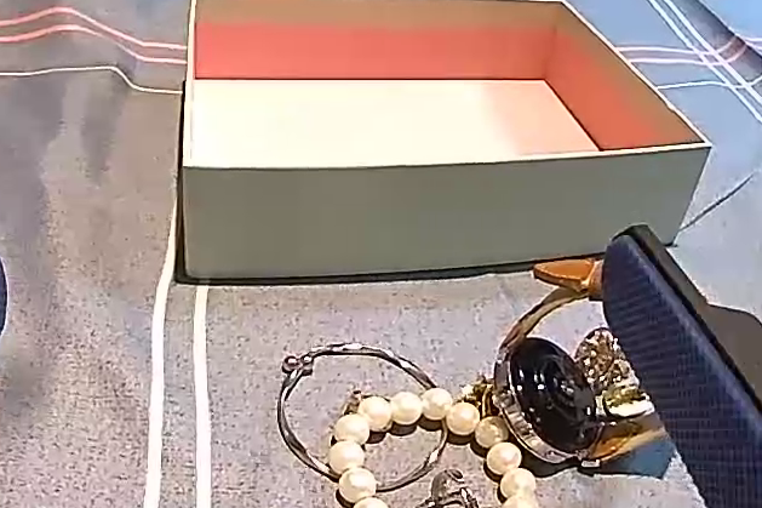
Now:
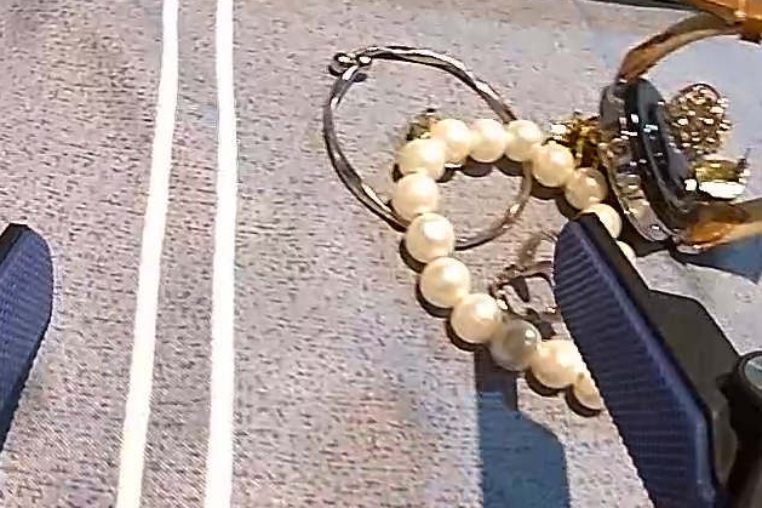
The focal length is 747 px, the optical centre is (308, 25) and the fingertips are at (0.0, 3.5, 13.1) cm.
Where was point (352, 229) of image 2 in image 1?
[299, 485]
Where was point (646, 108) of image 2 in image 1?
[538, 362]
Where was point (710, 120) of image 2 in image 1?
[610, 356]
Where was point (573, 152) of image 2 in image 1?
[478, 406]
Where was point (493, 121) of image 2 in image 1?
[411, 393]
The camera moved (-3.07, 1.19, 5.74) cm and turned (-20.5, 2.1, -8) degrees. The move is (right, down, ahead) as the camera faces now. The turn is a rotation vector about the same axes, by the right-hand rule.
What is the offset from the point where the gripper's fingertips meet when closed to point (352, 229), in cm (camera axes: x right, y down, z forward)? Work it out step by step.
Match in image 1: (299, 485)
Lens distortion: too large to triangulate
Estimated depth ~ 14.6 cm
Right of the camera = (x - centre x) * depth / focal length = (352 - 308) * 14.6 / 747 = 0.9 cm
Down from the camera = (y - centre y) * depth / focal length = (229 - 25) * 14.6 / 747 = 4.0 cm
From the fingertips = (right, down, depth) - fingertips = (0.9, 4.0, 14.6) - (0.0, 3.5, 13.1) = (0.9, 0.5, 1.5) cm
Between the fingers? maybe
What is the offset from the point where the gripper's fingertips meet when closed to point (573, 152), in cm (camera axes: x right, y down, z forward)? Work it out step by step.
Match in image 1: (478, 406)
Lens distortion: large, but it has little effect on this depth
Without the rotation = (478, 406) rotated by (20.5, -2.1, 8) degrees = (402, 125)
Parallax in x = 402 - 573 = -171 px
Pixels from centre = 402 - 308 = 94 px
Depth = (focal length * move right - pixels from centre * move ahead) / parallax = (747 * (-3.07) - 94 * 5.74) / (-171) = (-2293.29 - 539.56) / (-171) = -2832.85 / (-171) = 16.6 cm
Right of the camera ~ 6.2 cm
Down from the camera ~ 3.0 cm
From the fingertips = (right, down, depth) - fingertips = (6.2, 3.0, 16.6) - (0.0, 3.5, 13.1) = (6.2, -0.5, 3.5) cm
Between the fingers? no
